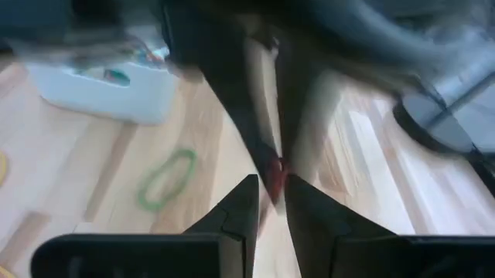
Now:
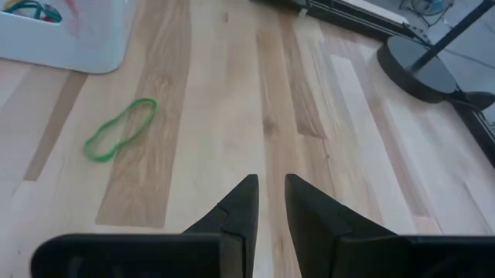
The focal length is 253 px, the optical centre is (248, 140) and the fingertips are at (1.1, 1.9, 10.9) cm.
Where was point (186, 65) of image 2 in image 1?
[221, 117]
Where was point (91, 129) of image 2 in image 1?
[140, 177]
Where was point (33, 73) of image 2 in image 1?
[94, 123]
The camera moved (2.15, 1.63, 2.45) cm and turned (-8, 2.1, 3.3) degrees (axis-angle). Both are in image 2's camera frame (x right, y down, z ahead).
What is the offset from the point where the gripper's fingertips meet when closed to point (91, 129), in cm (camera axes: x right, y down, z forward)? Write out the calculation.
Match in image 1: (140, 177)
Lens distortion: small
With the camera's turn undone = (140, 177) rotated by (8, -2.1, -3.3) degrees = (132, 148)
Disparity in x = 132 - 91 = 41 px
Pixels from centre = 132 - 248 = -116 px
Depth = (focal length * move right - pixels from centre * move ahead) / disparity = (253 * 2.15 - (-116) * 2.45) / 41 = (543.95 - (-284.2)) / 41 = 828.15 / 41 = 20.2 cm
Right of the camera ~ -12.7 cm
Down from the camera ~ -0.9 cm
From the fingertips = (right, down, depth) - fingertips = (-12.7, -0.9, 20.2) - (1.1, 1.9, 10.9) = (-13.8, -2.8, 9.3) cm
Between the fingers? no
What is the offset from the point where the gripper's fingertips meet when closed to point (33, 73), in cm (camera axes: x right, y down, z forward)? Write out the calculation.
Match in image 1: (94, 123)
Lens distortion: small
With the camera's turn undone = (94, 123) rotated by (8, -2.1, -3.3) degrees = (76, 96)
Disparity in x = 76 - 33 = 43 px
Pixels from centre = 76 - 248 = -172 px
Depth = (focal length * move right - pixels from centre * move ahead) / disparity = (253 * 2.15 - (-172) * 2.45) / 43 = (543.95 - (-421.4)) / 43 = 965.35 / 43 = 22.4 cm
Right of the camera ~ -19.3 cm
Down from the camera ~ -6.0 cm
From the fingertips = (right, down, depth) - fingertips = (-19.3, -6.0, 22.4) - (1.1, 1.9, 10.9) = (-20.4, -7.9, 11.5) cm
Between the fingers? no
